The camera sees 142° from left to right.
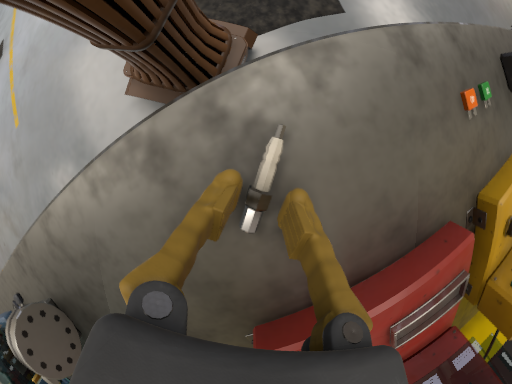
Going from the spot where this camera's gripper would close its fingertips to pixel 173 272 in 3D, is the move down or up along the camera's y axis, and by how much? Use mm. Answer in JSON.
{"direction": "down", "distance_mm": 23}

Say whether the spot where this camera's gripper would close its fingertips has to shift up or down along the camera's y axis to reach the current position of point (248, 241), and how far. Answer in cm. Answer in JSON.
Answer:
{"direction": "down", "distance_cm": 3.6}

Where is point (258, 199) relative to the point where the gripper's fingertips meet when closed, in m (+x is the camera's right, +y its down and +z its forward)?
(-0.002, 0.001, 0.003)

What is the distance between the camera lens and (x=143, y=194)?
15.3cm

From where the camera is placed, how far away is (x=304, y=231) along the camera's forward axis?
101 mm

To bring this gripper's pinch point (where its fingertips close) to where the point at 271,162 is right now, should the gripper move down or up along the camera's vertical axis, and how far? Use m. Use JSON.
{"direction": "up", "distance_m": 0.024}

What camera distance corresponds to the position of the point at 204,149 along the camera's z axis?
14.6cm

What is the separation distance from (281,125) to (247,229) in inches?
3.00

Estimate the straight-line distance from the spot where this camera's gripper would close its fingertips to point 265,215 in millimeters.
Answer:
29

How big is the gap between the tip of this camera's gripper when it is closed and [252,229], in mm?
26

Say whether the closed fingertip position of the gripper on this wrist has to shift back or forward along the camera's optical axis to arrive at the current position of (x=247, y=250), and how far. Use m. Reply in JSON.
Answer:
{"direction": "forward", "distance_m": 0.032}

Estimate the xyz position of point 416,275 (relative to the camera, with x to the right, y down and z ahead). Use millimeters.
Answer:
(148, 77, 140)

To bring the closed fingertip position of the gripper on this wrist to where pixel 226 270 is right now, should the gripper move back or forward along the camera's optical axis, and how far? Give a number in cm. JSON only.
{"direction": "forward", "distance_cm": 3.7}

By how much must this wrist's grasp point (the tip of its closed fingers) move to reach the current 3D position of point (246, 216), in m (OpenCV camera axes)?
(-0.010, 0.013, 0.010)

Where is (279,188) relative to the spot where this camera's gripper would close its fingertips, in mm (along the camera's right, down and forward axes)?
(14, -7, 20)

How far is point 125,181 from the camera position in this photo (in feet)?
0.490

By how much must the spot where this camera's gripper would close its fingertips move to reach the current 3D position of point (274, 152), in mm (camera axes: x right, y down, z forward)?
(9, -31, -1)

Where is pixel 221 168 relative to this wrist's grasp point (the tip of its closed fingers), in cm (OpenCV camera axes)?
(-2.9, -2.2, 1.4)
